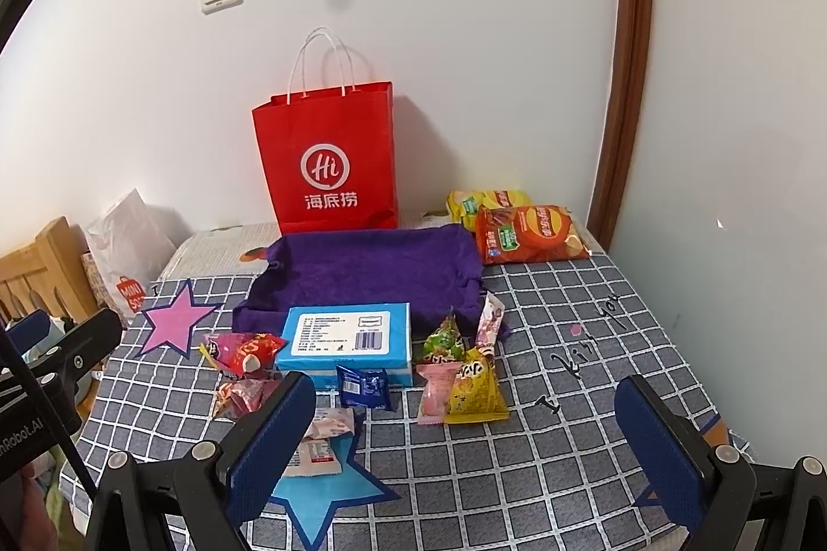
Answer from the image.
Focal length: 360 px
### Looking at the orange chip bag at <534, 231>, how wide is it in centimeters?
9.8 cm

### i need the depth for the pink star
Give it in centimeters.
43.2 cm

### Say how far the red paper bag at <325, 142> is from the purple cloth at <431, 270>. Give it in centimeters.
26.8 cm

